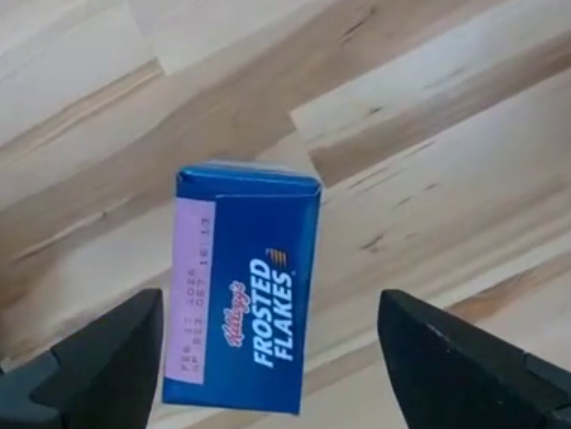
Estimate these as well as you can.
Say the depth of the surface at (394, 375). In mm, please. Reply in plain English. About 100 millimetres.
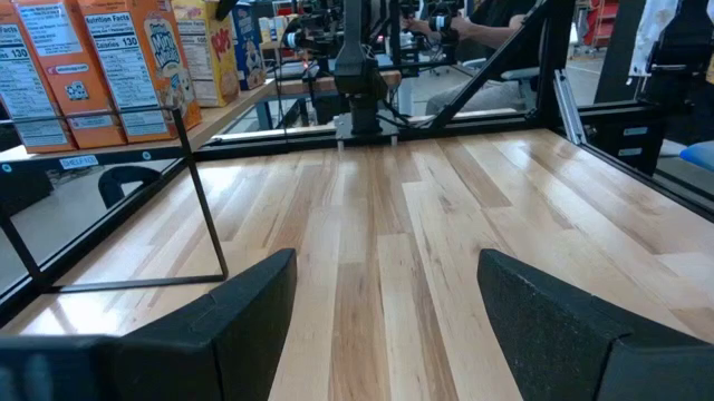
Say the depth of the surface at (70, 248). In mm, please. Reply in plain English. About 434 millimetres.
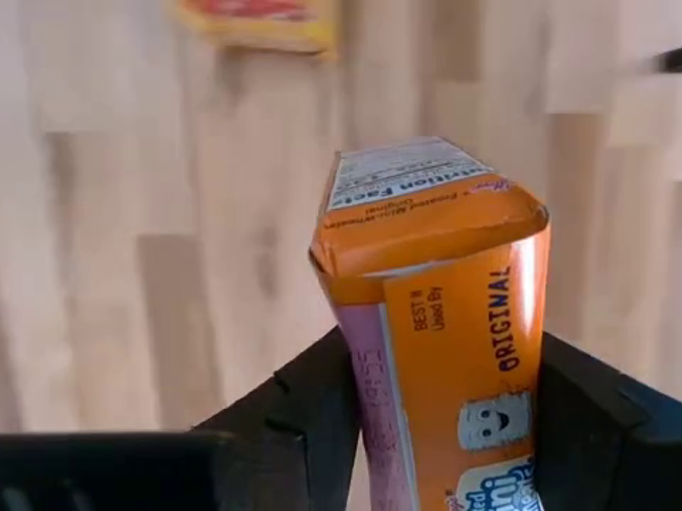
Say the depth of the surface at (476, 463). In mm, please. Reply in plain English. About 81 millimetres.
